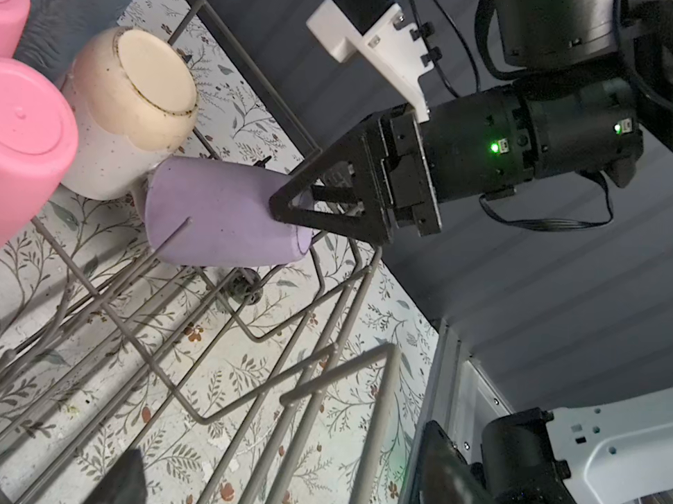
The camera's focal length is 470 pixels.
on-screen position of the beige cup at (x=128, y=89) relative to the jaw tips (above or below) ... Above
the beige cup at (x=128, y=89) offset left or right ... Left by 94 mm
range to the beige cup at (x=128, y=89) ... 292 mm
